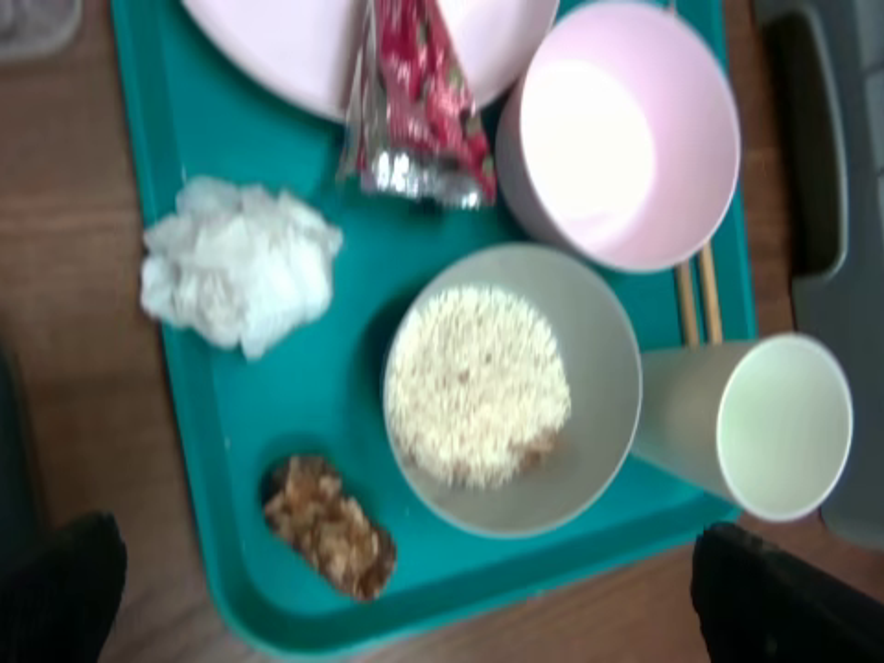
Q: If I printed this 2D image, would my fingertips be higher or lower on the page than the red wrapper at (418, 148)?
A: Lower
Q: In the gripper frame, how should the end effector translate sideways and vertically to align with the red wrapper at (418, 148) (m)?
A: 0.004 m to the right, 0.034 m up
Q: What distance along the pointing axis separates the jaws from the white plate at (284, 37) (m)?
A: Around 0.217 m
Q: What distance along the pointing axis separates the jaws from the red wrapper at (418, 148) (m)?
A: Around 0.171 m
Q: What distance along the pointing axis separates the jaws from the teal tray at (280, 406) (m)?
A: Around 0.153 m
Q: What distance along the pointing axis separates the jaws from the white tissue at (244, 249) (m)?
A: Around 0.146 m
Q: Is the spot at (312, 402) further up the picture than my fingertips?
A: Yes
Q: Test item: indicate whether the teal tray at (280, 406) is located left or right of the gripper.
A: Left
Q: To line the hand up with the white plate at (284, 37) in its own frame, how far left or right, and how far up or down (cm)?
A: 5.4 cm to the left, 7.4 cm up
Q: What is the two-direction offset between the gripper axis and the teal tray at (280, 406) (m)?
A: 0.057 m to the left, 0.073 m down
